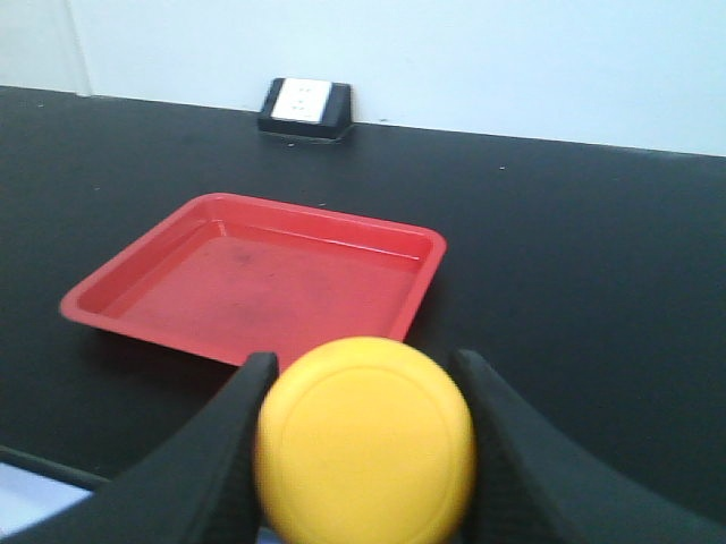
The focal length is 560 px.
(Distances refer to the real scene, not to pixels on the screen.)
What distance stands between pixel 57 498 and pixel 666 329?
0.55 meters

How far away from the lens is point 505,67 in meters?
0.90

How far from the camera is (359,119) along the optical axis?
3.363 feet

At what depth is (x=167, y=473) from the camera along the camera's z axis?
0.243 ft

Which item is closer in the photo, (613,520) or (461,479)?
(613,520)

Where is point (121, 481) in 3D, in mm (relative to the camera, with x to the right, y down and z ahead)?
(-31, 29, 73)

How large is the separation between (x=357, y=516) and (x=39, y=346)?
54.9 cm

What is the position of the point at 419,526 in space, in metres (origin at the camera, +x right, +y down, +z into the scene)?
(0.010, 0.045, 0.094)

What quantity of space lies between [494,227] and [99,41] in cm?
87.8

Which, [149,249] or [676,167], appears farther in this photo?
[676,167]

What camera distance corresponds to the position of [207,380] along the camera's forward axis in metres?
0.50

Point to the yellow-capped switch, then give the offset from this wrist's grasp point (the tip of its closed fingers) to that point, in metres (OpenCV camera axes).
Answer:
(363, 443), offset (0.000, 0.003, -0.024)

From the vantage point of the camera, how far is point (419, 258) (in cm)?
64.5

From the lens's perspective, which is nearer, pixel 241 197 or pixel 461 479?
pixel 461 479

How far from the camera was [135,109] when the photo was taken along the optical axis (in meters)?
1.10

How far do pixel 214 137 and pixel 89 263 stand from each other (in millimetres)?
388

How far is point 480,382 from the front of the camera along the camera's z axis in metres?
0.10

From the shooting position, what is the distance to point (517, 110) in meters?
0.93
